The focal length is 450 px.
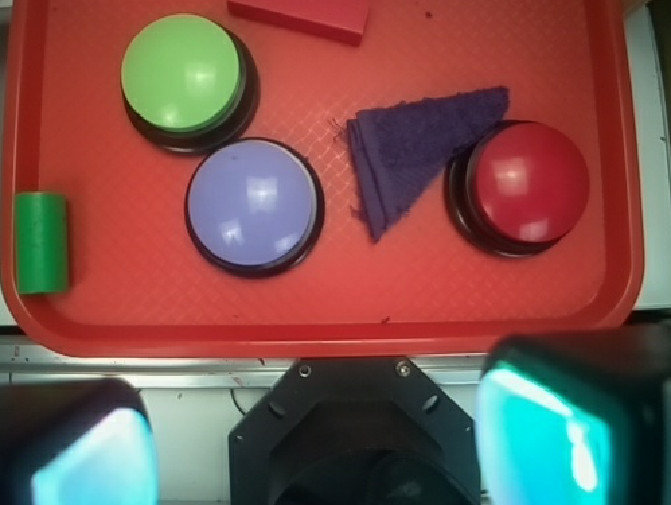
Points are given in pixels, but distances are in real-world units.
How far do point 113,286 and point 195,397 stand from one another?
89mm

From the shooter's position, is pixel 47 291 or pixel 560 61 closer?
pixel 47 291

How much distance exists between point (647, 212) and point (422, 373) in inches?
7.70

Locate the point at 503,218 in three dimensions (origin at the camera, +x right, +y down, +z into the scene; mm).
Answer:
(97, -19, 258)

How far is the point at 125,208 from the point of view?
0.911 ft

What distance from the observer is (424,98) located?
28.1cm

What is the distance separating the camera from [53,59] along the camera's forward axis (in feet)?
0.908

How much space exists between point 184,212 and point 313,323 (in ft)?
0.347

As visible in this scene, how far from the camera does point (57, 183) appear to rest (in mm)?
275

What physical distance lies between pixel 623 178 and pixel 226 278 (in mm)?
264

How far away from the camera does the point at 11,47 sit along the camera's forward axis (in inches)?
10.39

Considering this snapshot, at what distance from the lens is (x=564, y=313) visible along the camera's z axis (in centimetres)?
29.5

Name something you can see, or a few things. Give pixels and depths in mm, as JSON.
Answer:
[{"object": "red button", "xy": [530, 185], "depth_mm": 257}, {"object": "purple cloth", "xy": [410, 151], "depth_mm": 275}, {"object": "blue button", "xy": [253, 206], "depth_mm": 252}, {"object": "tray", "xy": [315, 319], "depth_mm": 285}]

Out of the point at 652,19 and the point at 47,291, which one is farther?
the point at 652,19

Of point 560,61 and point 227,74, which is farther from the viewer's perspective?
point 560,61

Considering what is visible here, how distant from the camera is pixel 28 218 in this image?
252mm

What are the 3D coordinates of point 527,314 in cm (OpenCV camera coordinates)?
(12.7, 4.1, 29.3)

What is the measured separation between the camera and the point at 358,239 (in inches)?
11.30
